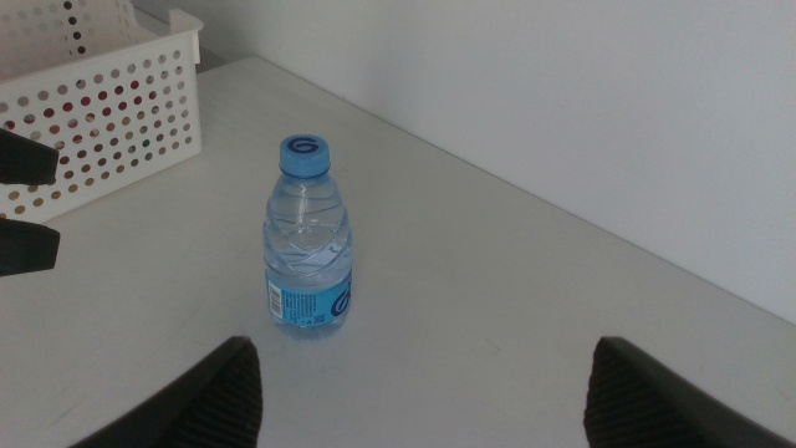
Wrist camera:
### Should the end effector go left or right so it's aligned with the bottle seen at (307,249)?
left

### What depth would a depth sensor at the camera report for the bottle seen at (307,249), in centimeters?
around 36.8 cm

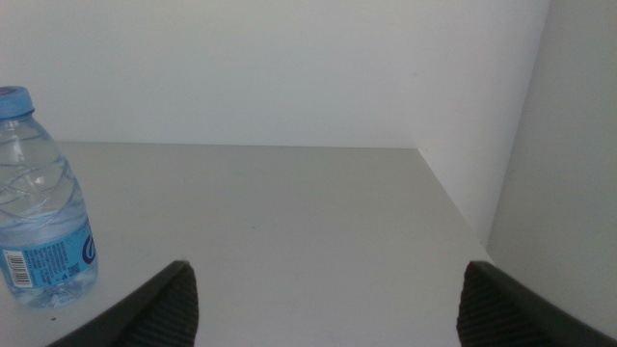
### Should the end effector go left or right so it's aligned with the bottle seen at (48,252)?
left

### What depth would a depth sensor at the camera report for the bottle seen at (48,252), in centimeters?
around 31.3 cm

